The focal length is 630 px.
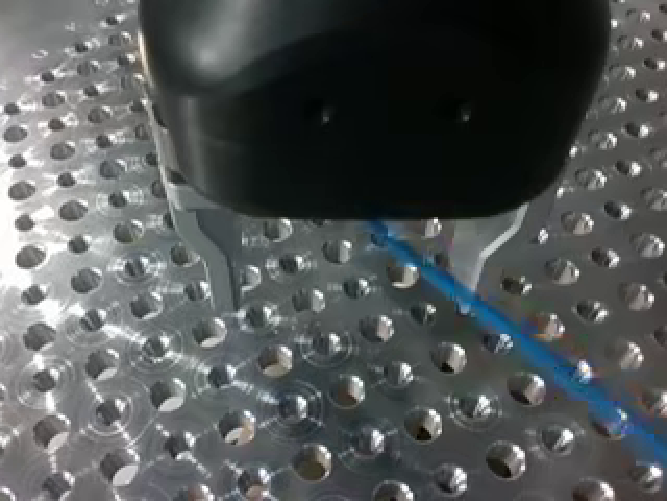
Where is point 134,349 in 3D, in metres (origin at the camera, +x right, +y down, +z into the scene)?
(-0.053, 0.026, 0.165)

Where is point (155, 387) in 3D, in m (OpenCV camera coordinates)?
(-0.045, 0.035, 0.159)

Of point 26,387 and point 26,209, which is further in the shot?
point 26,209

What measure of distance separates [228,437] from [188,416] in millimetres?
11

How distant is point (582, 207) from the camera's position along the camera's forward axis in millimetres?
198

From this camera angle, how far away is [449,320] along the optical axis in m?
0.17

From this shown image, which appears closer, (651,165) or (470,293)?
(470,293)

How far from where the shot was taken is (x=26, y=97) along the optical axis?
22.7cm

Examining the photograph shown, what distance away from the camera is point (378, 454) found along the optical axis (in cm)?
14.9

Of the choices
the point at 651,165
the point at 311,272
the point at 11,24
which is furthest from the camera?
the point at 11,24

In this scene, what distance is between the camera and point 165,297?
0.17m

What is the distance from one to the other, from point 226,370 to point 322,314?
30mm

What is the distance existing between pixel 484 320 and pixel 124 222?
0.11m

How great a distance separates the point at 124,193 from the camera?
20.0 cm

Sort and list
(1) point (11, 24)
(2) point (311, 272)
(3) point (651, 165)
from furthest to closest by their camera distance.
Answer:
(1) point (11, 24) → (3) point (651, 165) → (2) point (311, 272)

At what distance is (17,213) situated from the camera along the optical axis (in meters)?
0.19

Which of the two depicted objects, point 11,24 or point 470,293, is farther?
point 11,24

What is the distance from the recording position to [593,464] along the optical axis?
0.490ft

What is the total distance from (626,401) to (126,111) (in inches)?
7.11

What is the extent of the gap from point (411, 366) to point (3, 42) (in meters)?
0.20

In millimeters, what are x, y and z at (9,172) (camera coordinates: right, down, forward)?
(-106, -26, 205)

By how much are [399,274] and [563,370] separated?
0.05m

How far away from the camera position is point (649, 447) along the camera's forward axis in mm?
152
